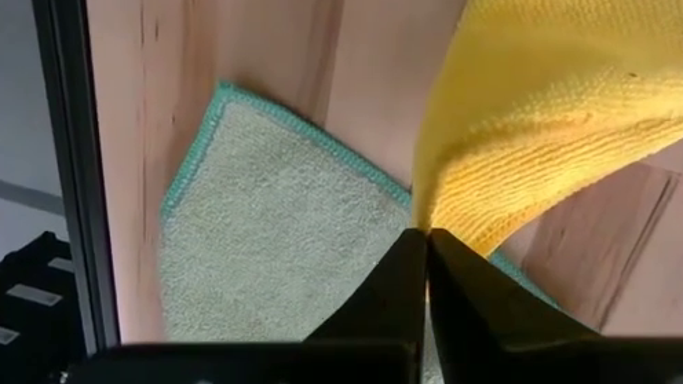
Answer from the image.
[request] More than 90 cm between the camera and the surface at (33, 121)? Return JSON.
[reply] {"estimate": true}
